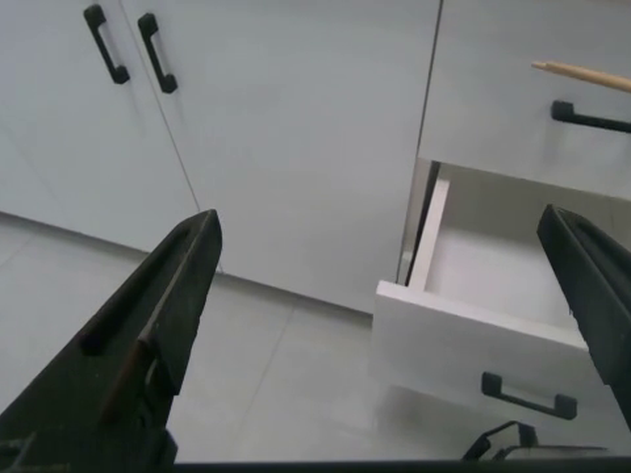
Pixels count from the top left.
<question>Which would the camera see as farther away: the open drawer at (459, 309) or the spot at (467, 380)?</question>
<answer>spot at (467, 380)</answer>
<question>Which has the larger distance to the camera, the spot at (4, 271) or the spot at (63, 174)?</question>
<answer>spot at (4, 271)</answer>
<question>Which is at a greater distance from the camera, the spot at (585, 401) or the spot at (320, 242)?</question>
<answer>spot at (320, 242)</answer>
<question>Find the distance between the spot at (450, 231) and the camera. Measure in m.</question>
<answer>0.709</answer>
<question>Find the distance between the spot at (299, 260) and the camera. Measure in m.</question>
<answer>0.853</answer>
